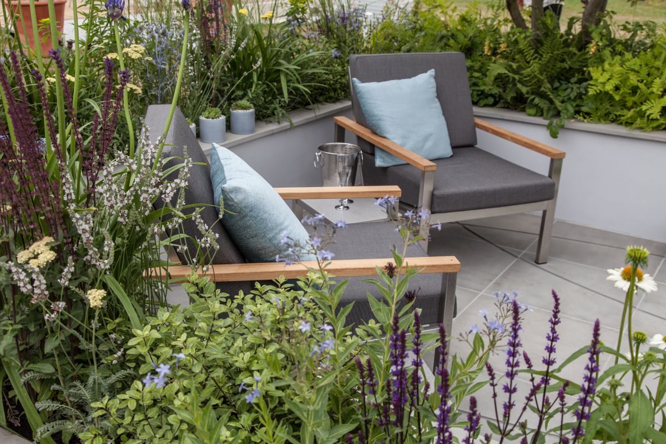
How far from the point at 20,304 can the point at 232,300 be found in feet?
2.81

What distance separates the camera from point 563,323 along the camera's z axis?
9.55 ft

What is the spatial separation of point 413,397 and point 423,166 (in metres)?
2.23

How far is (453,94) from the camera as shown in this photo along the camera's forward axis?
3889mm

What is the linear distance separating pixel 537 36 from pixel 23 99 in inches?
156

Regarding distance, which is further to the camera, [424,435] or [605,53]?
[605,53]

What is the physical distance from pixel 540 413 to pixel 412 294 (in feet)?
0.89

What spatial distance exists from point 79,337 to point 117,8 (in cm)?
68

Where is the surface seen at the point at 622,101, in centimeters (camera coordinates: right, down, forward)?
(179, -75, 391)

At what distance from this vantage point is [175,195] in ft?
6.02

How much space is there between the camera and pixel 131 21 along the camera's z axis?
3568 millimetres

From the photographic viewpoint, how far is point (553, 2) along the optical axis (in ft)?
17.6

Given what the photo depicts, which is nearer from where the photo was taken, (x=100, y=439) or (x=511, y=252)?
(x=100, y=439)

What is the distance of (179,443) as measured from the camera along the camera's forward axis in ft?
3.43

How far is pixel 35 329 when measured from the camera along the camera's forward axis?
132 cm

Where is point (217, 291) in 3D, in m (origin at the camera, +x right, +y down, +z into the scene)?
(-0.26, 0.16, 1.44)

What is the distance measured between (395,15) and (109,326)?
4341 millimetres

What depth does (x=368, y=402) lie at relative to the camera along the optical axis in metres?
1.05

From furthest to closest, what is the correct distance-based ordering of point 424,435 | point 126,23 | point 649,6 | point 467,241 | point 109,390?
point 649,6 > point 467,241 > point 126,23 > point 109,390 > point 424,435

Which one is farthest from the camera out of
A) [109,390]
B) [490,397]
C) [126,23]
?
[126,23]

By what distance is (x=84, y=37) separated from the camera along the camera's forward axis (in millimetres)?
3512

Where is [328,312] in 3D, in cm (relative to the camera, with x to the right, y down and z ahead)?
(-1, 16, 110)

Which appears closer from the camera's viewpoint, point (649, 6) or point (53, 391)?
point (53, 391)
